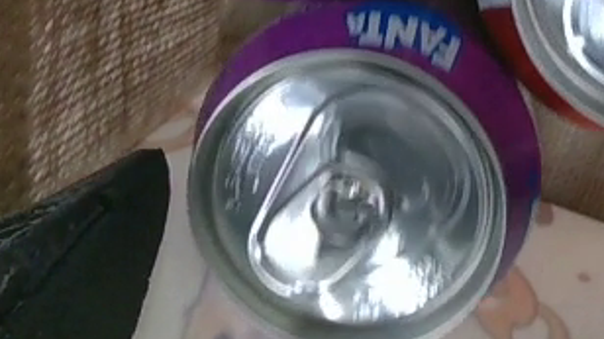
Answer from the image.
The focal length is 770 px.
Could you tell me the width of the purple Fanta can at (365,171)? about 5.7 cm
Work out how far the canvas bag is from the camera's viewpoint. about 12.2 cm
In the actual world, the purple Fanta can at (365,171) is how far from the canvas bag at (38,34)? about 5.7 cm
